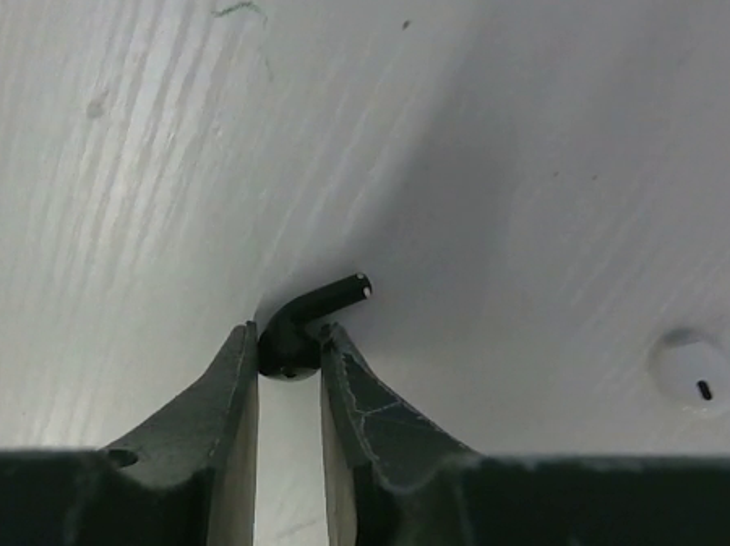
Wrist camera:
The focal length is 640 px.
> In which direction, leftward or rightward from the camera, would a sideways sweep of the black earbud near (291, 354) bring it into contact with the white earbud near (695, 373)? Return JSON.
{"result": "rightward"}
> In a left-right mirrored copy of the photo, which side of the white earbud near (695, 373) is the black earbud near (291, 354) on, left or right? Return JSON.
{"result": "right"}
